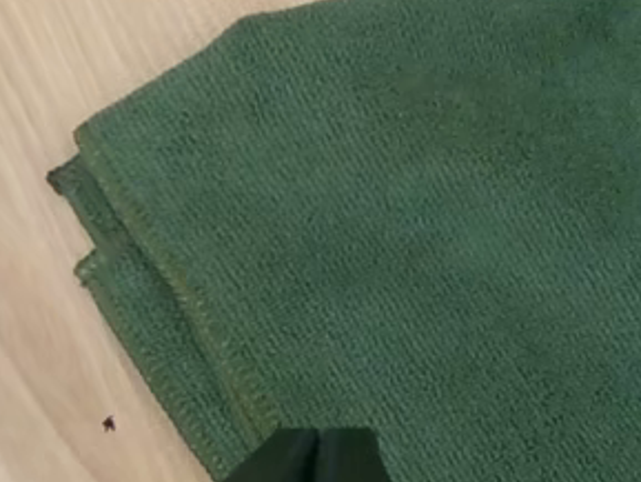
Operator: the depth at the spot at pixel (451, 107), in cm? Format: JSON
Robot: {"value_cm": 24}
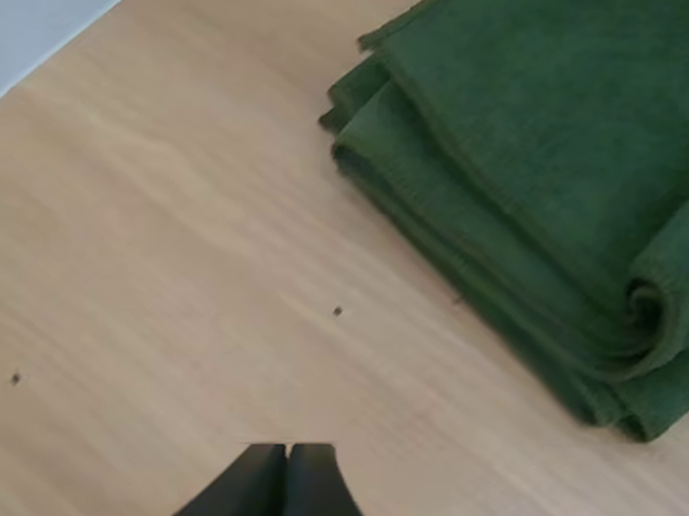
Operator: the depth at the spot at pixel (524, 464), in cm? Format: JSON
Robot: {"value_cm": 25}
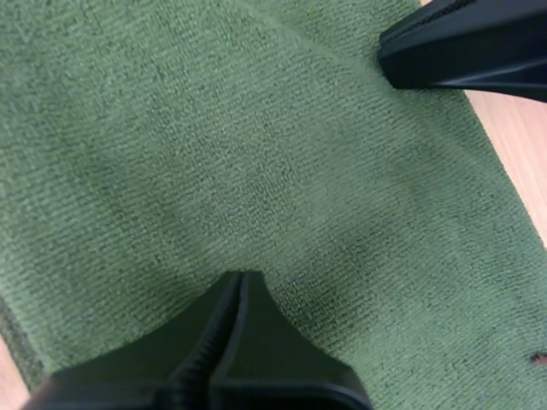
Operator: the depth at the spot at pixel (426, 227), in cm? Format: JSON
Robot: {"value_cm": 15}
